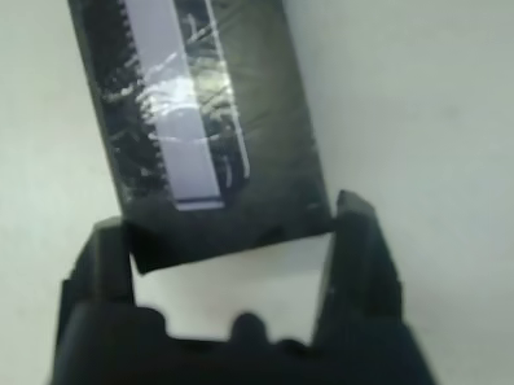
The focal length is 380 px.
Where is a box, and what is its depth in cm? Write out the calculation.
Pixel: (179, 13)
Endpoints: (93, 102), (296, 59)
Size in pixels = √((296 − 93)² + (102 − 59)²) = 208 px
Physical size ≈ 5.4 cm
Depth = focal length × physical size / size in pixels = 380 × 5.4 / 208 = 9.9 cm
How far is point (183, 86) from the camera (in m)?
0.098
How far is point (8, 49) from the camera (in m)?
0.150
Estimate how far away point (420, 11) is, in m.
0.139
